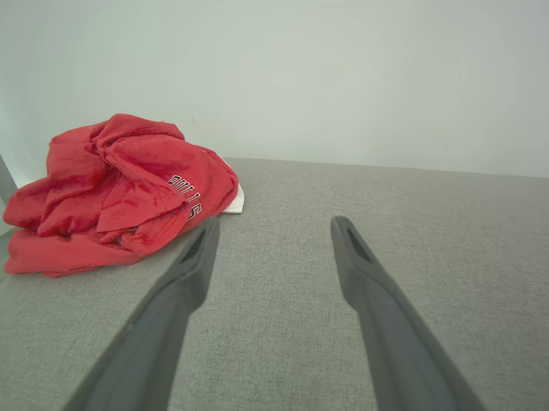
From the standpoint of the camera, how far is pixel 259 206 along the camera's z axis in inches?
13.77

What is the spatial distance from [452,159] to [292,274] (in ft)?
1.873

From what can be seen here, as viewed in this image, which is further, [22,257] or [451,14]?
[451,14]

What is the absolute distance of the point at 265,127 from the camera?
2.166 ft

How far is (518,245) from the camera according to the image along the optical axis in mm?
278

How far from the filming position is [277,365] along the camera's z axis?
19.0cm

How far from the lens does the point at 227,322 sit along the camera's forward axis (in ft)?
0.708

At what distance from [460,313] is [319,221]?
0.158 m

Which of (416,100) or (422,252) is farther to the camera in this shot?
(416,100)

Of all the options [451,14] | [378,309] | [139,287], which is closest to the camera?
[378,309]

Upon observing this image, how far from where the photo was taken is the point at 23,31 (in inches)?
24.96

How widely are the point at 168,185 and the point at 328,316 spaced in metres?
0.198

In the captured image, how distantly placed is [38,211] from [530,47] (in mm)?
844

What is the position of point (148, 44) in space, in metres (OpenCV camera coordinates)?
(-0.282, -0.362, 0.614)

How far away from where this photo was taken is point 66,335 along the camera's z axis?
20.7 centimetres

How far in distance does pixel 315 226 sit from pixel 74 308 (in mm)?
243

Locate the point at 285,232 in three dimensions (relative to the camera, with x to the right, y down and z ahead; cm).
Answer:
(1.2, 3.0, 30.2)

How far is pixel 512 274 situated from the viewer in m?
0.246

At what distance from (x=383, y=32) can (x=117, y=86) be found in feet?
2.002

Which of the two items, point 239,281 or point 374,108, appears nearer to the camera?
point 239,281

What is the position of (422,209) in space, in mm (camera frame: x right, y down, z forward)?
(183, 5, 339)

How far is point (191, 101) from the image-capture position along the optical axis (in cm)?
65.8

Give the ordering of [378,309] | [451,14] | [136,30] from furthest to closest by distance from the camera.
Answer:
[136,30] > [451,14] > [378,309]
